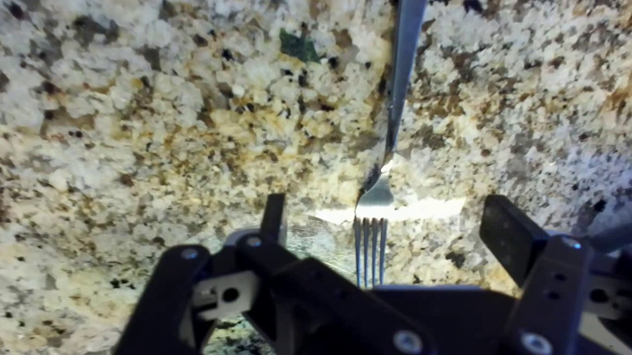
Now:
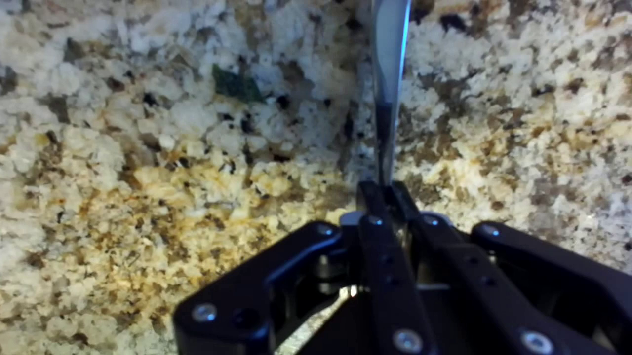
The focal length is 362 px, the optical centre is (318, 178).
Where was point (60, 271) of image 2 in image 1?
[146, 189]
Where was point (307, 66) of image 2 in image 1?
[355, 34]
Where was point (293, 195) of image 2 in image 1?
[333, 137]
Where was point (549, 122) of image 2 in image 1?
[534, 90]
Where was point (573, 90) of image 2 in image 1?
[555, 66]
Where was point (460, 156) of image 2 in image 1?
[463, 113]
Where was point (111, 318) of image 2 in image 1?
[184, 226]
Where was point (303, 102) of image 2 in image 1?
[349, 63]
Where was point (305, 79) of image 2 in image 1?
[352, 45]
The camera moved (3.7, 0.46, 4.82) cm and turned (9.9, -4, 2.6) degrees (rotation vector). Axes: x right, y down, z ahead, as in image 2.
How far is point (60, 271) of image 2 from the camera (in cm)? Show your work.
In image 1: (146, 189)
Lens distortion: small
Corrected for the turn = (146, 189) rotated by (-9.9, 4, -2.6) degrees = (175, 259)
Disparity in x = 175 - 60 = 115 px
Pixels from centre = 175 - 318 = -143 px
Depth = (focal length * move right - pixels from centre * move ahead) / disparity = (362 * 3.7 - (-143) * 4.82) / 115 = (1339.4 - (-689.26)) / 115 = 2028.66 / 115 = 17.6 cm
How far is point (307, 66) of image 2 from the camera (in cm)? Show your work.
In image 1: (355, 34)
Lens distortion: small
Corrected for the turn = (355, 34) rotated by (-9.9, 4, -2.6) degrees = (373, 100)
Disparity in x = 373 - 307 = 66 px
Pixels from centre = 373 - 318 = 55 px
Depth = (focal length * move right - pixels from centre * move ahead) / disparity = (362 * 3.7 - 55 * 4.82) / 66 = (1339.4 - 265.1) / 66 = 1074.3 / 66 = 16.3 cm
